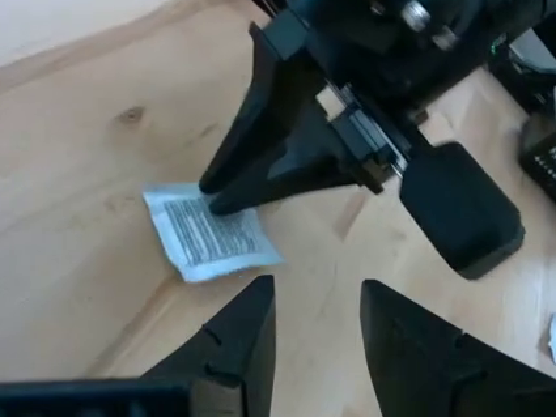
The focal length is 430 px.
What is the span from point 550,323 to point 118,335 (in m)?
0.336

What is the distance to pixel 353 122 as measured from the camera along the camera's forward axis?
0.162m

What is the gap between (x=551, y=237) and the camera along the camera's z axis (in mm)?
416

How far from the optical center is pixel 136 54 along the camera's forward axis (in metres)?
0.231

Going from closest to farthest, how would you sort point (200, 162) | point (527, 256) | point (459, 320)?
1. point (200, 162)
2. point (459, 320)
3. point (527, 256)

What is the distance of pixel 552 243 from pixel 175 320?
0.395 metres

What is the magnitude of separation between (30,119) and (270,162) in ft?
0.338

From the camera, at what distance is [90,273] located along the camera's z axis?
0.164 metres

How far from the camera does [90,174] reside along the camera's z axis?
0.184 meters

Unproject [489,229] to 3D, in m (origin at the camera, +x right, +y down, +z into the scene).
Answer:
(0.063, 0.006, 0.124)

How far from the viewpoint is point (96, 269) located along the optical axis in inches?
6.54

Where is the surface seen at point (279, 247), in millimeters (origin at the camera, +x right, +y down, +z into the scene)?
(1, 21, 222)

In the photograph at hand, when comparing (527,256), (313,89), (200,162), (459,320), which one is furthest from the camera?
(527,256)

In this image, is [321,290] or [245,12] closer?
[321,290]

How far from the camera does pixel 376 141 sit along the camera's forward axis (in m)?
0.158

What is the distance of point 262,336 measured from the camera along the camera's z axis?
0.247 feet

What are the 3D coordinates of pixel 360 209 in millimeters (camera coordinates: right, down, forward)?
(53, 1, 273)

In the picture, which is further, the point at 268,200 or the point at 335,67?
the point at 268,200

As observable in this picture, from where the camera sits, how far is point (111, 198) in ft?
0.603

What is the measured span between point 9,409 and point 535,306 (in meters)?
0.387

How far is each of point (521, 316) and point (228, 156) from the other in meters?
0.266

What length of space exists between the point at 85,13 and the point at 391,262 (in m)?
0.223

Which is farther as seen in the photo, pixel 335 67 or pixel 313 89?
pixel 313 89
